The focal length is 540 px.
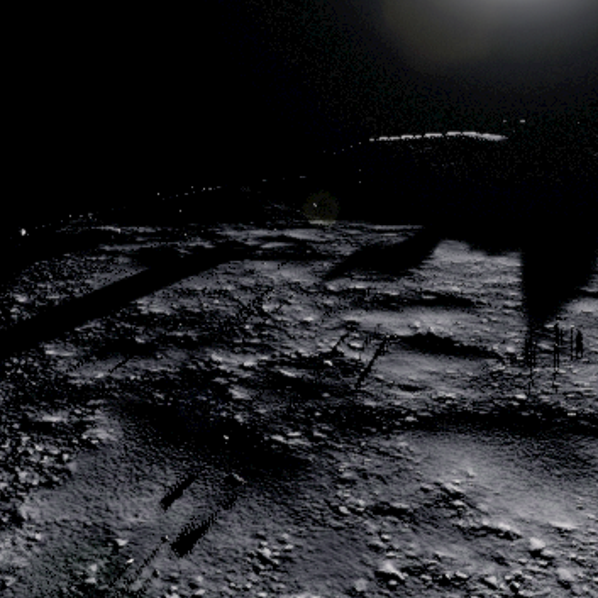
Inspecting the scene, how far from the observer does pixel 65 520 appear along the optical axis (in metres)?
2.23

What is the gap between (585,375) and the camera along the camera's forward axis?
11.5ft

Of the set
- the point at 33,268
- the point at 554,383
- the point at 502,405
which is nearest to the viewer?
the point at 502,405

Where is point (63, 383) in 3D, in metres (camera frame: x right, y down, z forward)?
(-1.60, 0.57, 3.57)

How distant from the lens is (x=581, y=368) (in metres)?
3.60

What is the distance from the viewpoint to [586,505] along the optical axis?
7.40ft

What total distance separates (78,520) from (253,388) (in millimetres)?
1417

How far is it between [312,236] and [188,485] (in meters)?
5.94

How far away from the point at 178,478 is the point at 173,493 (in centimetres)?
12

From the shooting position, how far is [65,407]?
3.26m

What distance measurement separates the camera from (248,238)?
8079mm

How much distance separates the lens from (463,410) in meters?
3.10

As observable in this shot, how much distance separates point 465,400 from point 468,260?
3.58 m

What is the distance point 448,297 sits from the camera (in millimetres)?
5143

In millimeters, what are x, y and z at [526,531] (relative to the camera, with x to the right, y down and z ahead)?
(852, 882, 2116)

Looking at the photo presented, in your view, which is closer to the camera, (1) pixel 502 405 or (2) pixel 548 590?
(2) pixel 548 590

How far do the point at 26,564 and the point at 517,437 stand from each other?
228 cm

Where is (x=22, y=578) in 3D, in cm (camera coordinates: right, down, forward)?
(-102, 102, 193)

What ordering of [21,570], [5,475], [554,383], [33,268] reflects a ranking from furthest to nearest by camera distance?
[33,268]
[554,383]
[5,475]
[21,570]

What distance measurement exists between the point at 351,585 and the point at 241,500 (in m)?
0.65

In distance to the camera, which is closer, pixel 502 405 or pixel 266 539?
pixel 266 539

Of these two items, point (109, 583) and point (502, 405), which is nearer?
point (109, 583)

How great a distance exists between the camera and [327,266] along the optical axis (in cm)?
633
